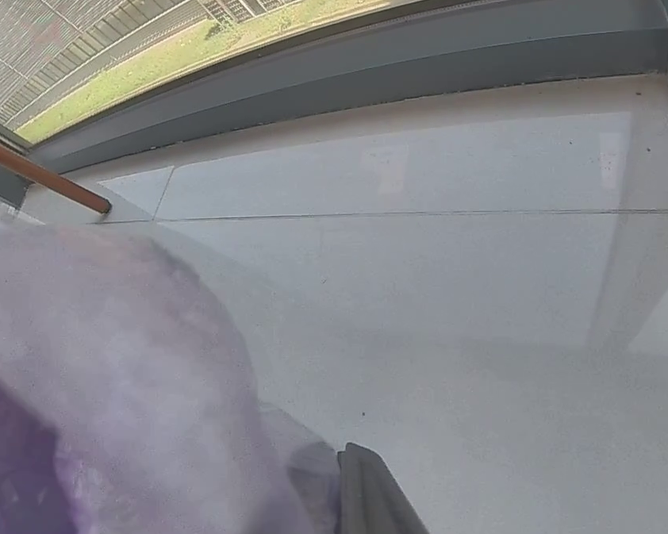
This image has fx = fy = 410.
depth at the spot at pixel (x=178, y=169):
57.8 cm
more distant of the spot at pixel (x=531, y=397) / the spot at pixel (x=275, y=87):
The spot at pixel (x=275, y=87)
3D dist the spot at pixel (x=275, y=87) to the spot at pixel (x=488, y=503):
44.8 cm
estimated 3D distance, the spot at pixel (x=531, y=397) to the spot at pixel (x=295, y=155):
34.1 cm
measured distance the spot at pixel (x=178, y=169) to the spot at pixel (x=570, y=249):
52.2 cm
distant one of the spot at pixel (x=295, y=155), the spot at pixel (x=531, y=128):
The spot at pixel (x=295, y=155)
